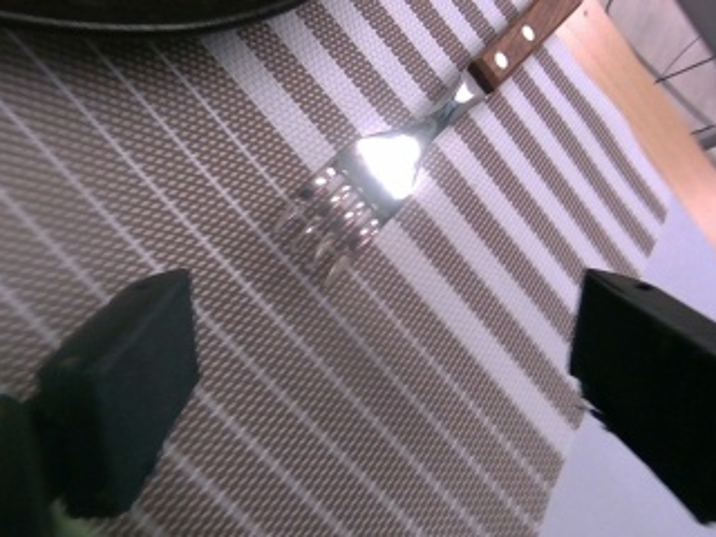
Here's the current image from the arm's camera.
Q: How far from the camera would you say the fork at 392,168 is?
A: about 14.0 cm
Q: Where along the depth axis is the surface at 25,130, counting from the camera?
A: about 9.9 cm
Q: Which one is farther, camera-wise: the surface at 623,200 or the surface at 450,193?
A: the surface at 623,200
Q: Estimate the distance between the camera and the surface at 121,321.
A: about 7.2 cm
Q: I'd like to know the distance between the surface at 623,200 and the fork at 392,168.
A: about 11.8 cm
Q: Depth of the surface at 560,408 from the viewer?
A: about 16.1 cm
